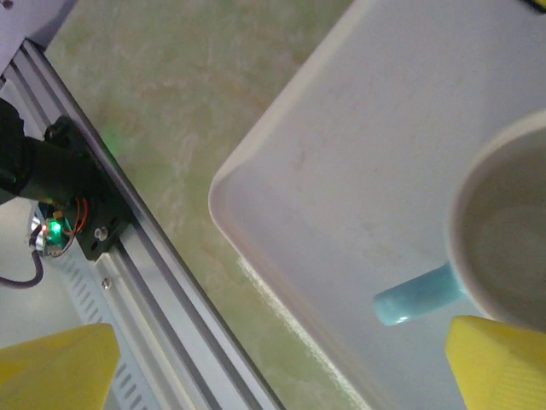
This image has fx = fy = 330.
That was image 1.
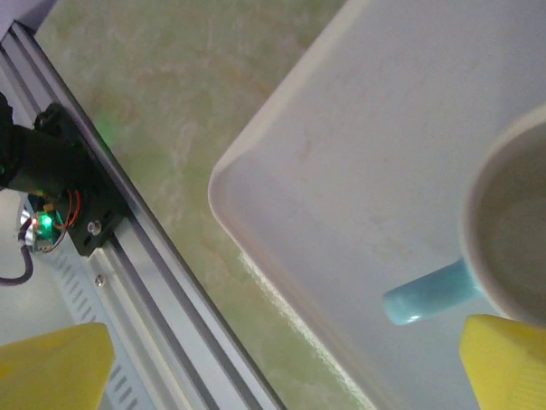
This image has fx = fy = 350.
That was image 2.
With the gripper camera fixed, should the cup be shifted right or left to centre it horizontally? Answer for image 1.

left

